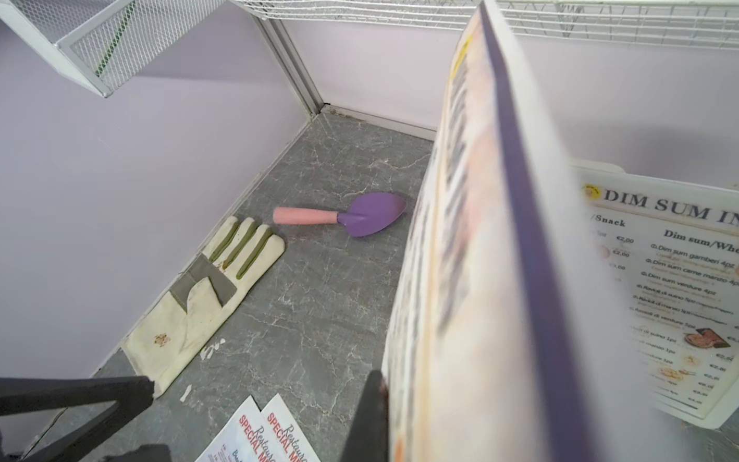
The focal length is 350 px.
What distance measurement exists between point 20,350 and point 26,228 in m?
0.161

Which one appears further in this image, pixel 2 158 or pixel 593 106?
pixel 2 158

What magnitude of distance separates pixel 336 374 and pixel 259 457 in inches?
4.43

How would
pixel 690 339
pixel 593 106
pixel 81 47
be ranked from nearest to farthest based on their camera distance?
pixel 690 339 < pixel 81 47 < pixel 593 106

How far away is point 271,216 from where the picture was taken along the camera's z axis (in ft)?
1.995

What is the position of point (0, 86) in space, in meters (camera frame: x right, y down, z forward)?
(-0.430, -0.159, 0.412)

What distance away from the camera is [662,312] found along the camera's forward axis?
25.2 cm

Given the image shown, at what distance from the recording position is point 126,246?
57.0 centimetres

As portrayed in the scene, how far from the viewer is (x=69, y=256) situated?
0.520 m

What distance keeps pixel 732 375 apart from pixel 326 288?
1.325 feet

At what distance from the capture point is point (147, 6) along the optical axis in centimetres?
36.3

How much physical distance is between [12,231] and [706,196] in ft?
2.297

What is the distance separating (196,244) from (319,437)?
1.328 feet

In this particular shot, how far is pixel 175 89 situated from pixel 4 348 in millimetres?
396

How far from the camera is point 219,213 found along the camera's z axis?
66.8cm

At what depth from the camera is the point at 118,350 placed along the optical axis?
57.8 centimetres

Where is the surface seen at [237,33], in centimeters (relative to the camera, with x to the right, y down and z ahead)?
(-22.9, -32.3, 59.0)

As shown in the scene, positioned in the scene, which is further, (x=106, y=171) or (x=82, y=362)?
(x=82, y=362)

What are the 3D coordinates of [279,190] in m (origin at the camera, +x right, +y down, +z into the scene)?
(-0.161, -0.072, 0.634)

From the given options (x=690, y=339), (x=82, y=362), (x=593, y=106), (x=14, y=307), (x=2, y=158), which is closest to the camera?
(x=690, y=339)

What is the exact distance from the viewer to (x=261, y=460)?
1.354 feet

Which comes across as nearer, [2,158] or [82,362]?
[2,158]

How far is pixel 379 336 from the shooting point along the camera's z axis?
17.16 inches
